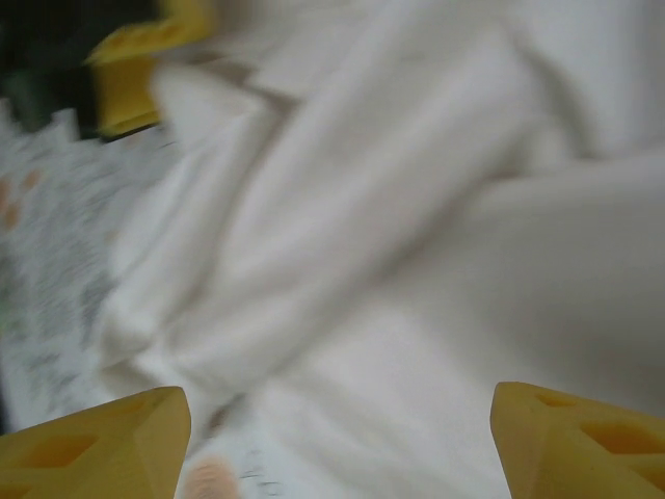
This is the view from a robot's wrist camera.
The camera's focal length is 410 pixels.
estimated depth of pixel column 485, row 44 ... 19.0 cm.
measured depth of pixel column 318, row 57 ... 23.5 cm.
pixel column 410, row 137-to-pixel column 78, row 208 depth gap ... 11.7 cm.
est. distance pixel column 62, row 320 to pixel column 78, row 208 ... 8.7 cm.
